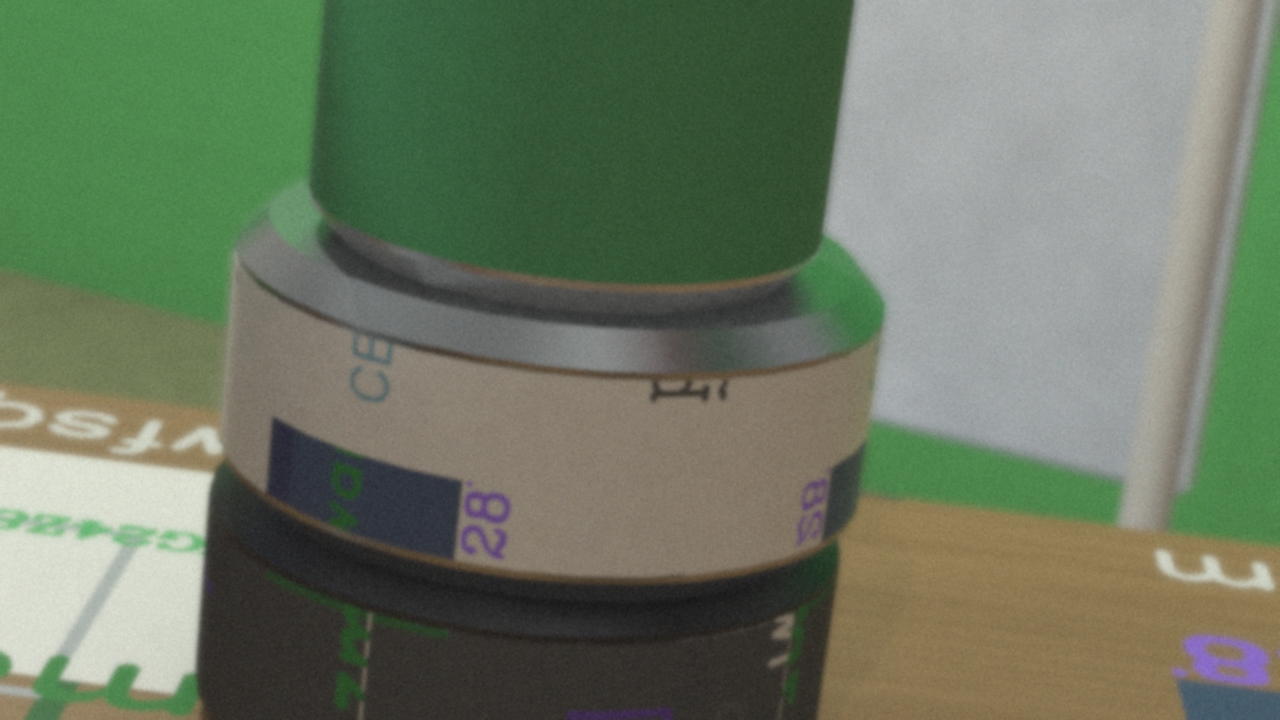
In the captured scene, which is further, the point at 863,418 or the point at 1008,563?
the point at 1008,563

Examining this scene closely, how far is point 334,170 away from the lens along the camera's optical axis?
0.376 metres

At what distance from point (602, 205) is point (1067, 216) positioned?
1.338 metres

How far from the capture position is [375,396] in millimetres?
367

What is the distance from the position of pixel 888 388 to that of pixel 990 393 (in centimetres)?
6.0

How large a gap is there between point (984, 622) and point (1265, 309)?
8.496ft

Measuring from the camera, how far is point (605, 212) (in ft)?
1.184

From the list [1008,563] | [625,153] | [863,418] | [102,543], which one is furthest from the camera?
[1008,563]

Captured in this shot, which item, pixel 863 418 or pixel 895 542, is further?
pixel 895 542

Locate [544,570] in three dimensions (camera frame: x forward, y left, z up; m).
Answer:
(0.368, 0.011, -0.025)

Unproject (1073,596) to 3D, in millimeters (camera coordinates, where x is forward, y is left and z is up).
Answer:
(492, -69, -38)

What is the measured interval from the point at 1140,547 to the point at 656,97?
190mm

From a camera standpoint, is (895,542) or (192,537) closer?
(192,537)

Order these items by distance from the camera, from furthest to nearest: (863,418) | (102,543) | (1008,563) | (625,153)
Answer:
(1008,563) → (102,543) → (863,418) → (625,153)

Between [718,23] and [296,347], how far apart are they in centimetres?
6.6

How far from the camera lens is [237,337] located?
0.389 m

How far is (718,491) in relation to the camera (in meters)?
0.371

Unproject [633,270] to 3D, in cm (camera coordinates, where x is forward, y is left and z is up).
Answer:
(36.4, 0.1, 1.1)

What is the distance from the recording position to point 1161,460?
167.5 centimetres

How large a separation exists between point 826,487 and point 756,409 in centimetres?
2.0

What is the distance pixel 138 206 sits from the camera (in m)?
3.512

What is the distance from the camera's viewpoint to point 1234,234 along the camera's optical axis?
164.5 centimetres

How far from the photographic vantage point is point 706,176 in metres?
0.363
